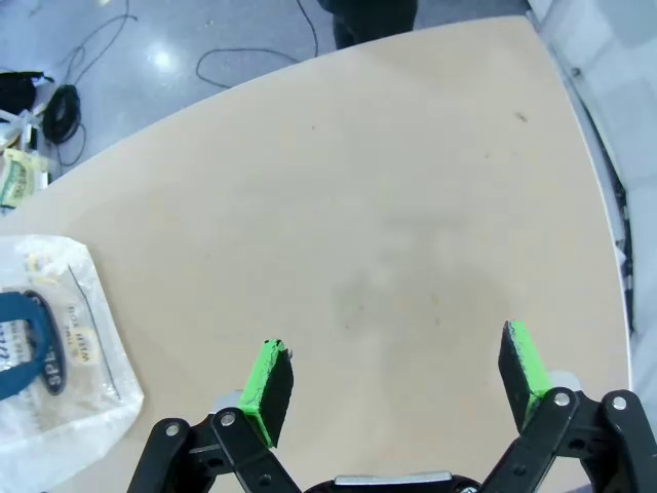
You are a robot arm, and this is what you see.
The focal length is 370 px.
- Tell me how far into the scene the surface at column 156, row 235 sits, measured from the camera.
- 43.0 cm
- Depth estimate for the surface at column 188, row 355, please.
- 42.2 cm
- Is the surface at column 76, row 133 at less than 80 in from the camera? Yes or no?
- Yes
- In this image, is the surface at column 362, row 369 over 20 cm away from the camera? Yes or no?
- Yes
